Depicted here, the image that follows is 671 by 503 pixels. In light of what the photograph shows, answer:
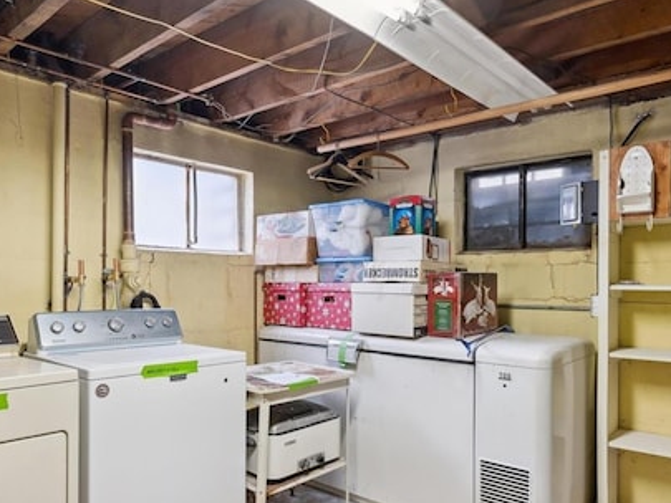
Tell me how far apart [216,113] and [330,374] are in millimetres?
1740

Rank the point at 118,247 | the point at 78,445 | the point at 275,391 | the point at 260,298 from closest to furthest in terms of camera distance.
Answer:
1. the point at 78,445
2. the point at 275,391
3. the point at 118,247
4. the point at 260,298

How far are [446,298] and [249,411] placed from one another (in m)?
1.24

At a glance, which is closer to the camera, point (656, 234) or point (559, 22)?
point (559, 22)

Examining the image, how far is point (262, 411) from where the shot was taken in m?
2.44

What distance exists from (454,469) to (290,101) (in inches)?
86.4

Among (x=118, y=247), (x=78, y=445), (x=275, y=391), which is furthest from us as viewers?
(x=118, y=247)

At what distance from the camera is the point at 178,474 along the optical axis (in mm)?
2147

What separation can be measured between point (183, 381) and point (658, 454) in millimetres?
2259

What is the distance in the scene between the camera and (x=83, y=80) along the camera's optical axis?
9.03 ft

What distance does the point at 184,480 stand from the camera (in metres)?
2.17

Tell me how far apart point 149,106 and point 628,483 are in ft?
11.3

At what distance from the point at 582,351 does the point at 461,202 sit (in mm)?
1302

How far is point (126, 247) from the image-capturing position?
288 cm

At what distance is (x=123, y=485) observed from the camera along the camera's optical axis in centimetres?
198

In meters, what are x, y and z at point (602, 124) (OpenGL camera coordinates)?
(1.52, 0.72, -3.12)

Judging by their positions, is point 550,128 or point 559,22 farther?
point 550,128

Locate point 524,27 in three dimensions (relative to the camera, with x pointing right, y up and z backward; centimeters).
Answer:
(76, 90, -224)

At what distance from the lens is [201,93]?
120 inches

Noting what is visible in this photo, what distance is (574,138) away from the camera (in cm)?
320

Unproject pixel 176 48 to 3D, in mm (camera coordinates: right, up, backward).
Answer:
(-802, 1018, -2770)

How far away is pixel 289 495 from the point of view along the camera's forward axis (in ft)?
10.4

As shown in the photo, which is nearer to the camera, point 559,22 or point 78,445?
point 78,445
